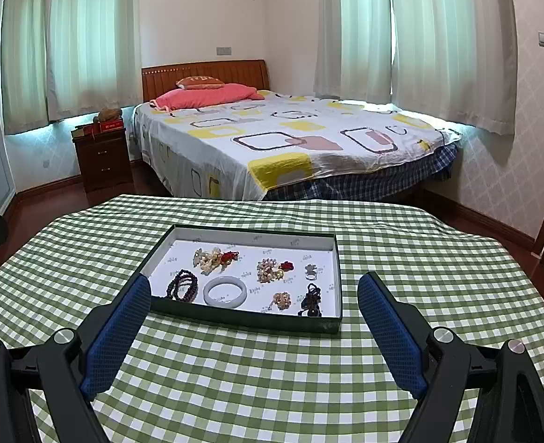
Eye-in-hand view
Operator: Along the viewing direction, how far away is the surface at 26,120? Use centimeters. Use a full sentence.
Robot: Seen from the camera, the surface at 26,120 lies at a depth of 167.9 cm.
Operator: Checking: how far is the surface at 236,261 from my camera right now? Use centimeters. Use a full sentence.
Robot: In camera coordinates, the surface at 236,261 has a depth of 53.2 cm.
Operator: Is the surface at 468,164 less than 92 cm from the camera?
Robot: Nope.
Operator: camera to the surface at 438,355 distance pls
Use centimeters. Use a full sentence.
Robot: The depth of the surface at 438,355 is 6.9 cm.
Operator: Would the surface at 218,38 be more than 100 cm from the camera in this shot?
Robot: Yep.
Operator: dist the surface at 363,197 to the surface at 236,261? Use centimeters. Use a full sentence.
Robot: A straight line from the surface at 363,197 to the surface at 236,261 would be 75.7 cm long.
